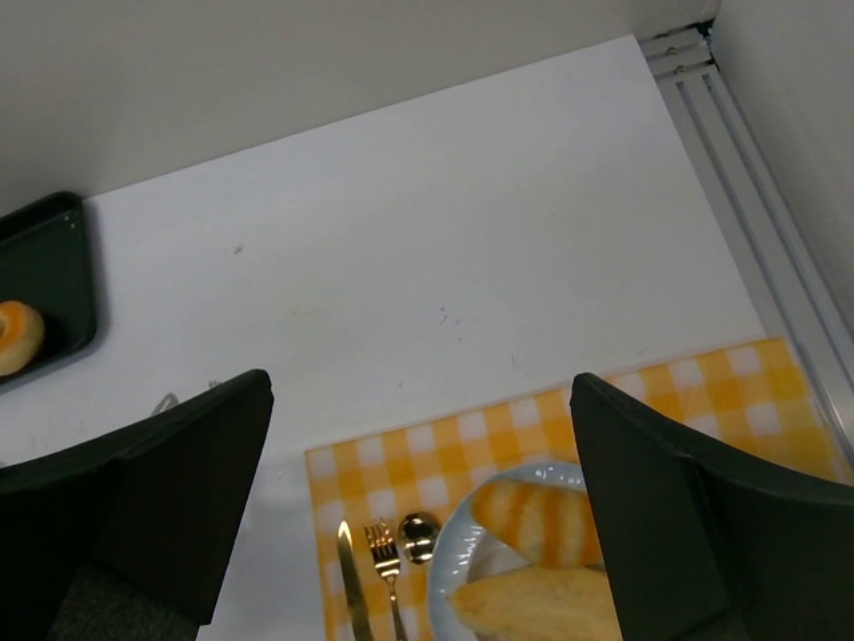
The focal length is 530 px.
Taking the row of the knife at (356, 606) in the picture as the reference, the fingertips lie above it.
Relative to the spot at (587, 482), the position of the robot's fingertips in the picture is higher.
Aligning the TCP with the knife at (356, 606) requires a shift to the left.
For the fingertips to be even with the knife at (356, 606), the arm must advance 0.020 meters.
